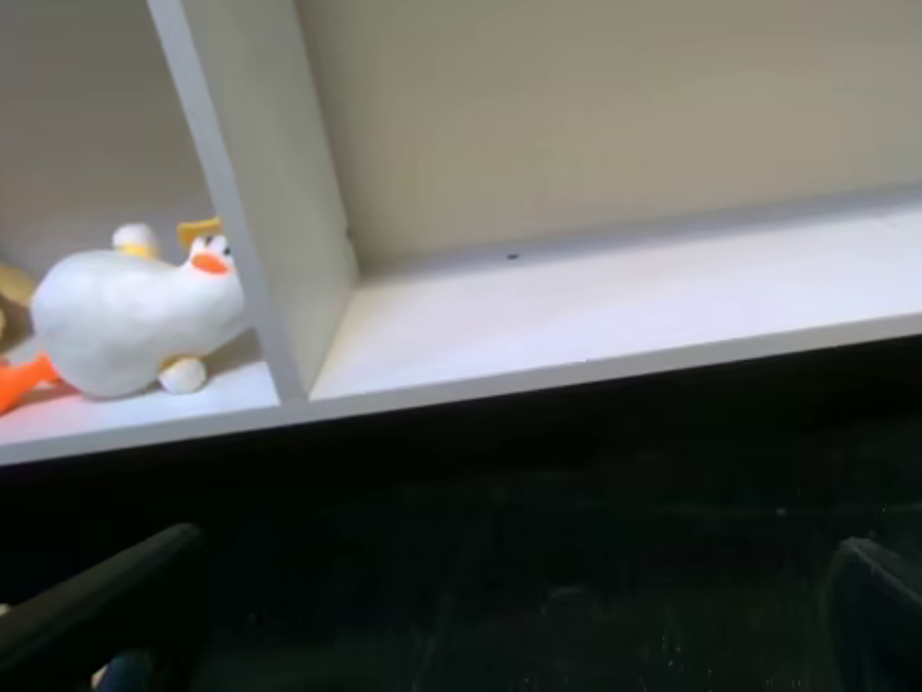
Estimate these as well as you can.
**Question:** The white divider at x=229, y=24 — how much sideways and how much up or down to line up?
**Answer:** Left by 13.8 cm, up by 6.4 cm.

